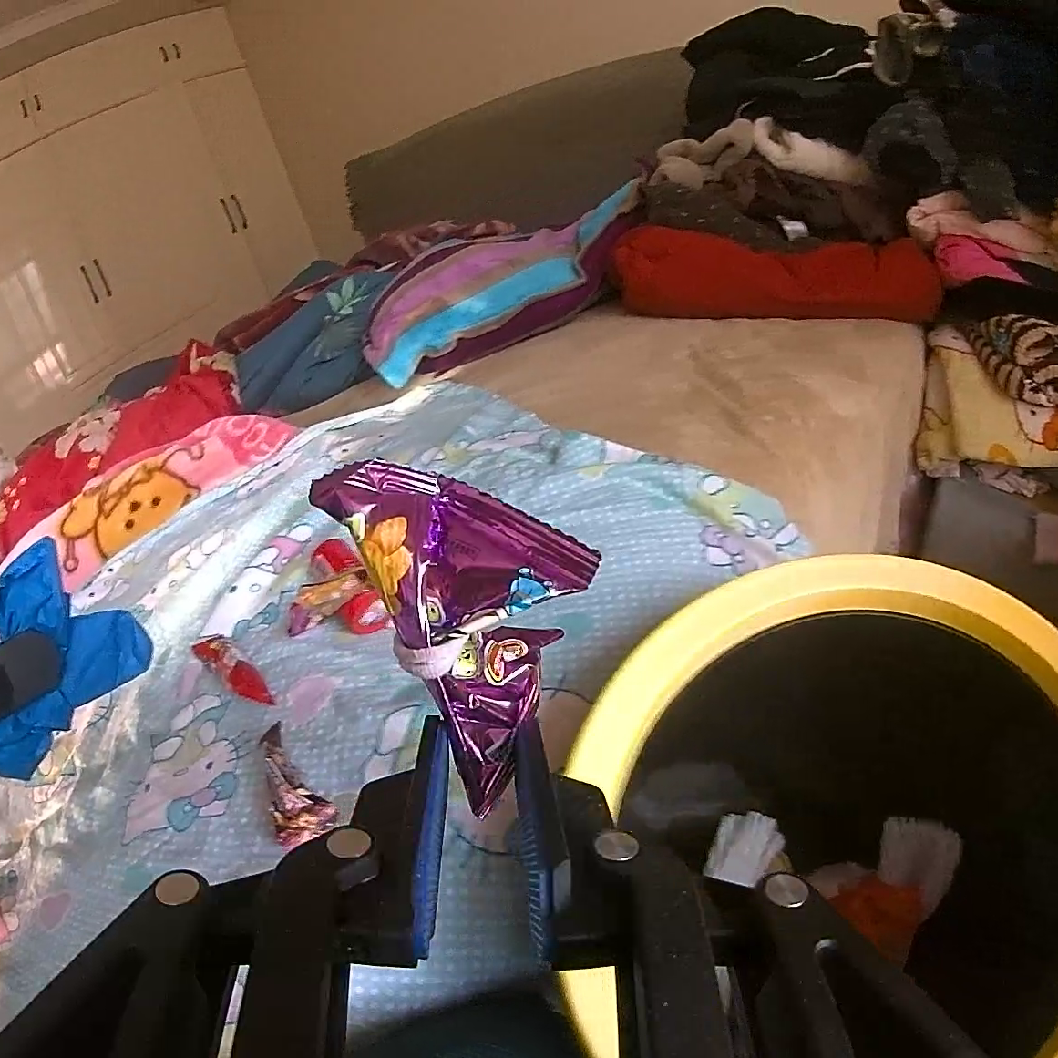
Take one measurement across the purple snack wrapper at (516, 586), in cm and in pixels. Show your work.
True span ~ 4.3 cm
Edges: (405, 645), (589, 548)
Span in the image = sqrt((589 - 405)**2 + (645 - 548)**2) = 208 px
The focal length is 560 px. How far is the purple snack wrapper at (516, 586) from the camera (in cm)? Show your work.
Distance = focal length * true span / span in the image = 560 * 4.3 / 208 = 11.6 cm
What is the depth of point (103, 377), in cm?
212.5
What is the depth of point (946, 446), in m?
0.543
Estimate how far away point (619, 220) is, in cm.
74.9
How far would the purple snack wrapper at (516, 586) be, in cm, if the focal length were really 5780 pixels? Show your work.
Distance = focal length * true span / span in the image = 5780 * 4.3 / 208 = 119.5 cm
